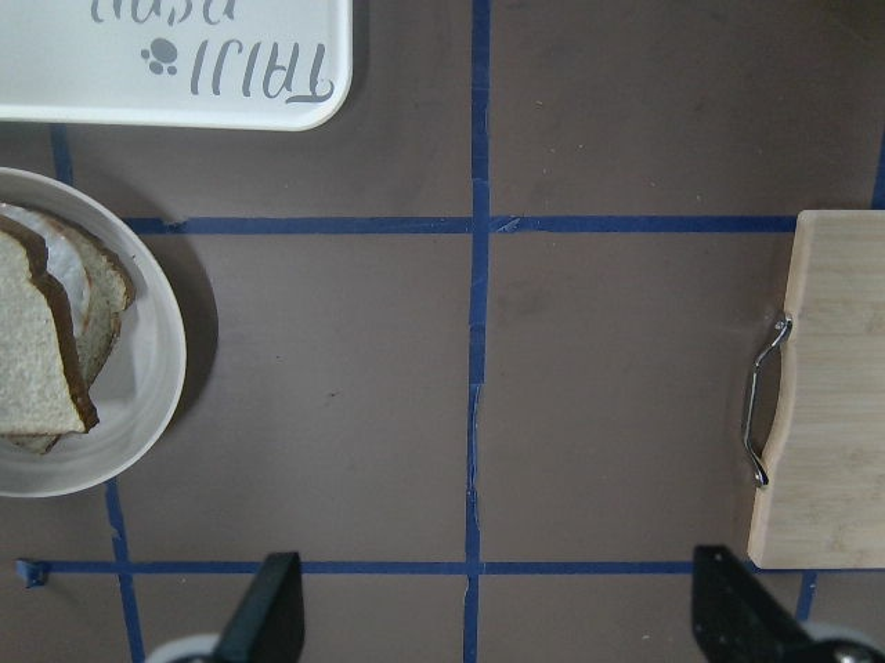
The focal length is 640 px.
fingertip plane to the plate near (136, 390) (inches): 9.9
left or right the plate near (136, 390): left
